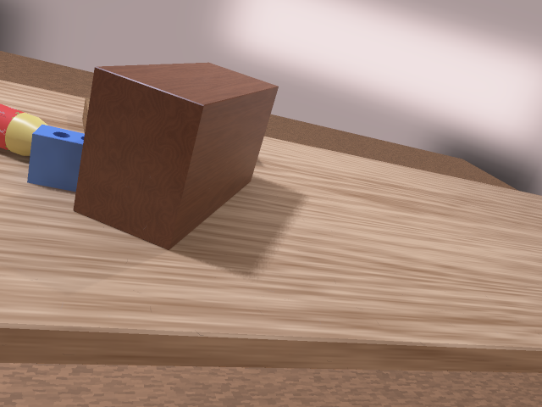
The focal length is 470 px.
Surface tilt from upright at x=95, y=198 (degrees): 0
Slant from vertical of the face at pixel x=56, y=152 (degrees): 0
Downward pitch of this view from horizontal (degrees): 21
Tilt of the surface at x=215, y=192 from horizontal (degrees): 90
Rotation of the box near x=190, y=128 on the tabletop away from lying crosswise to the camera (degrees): 75
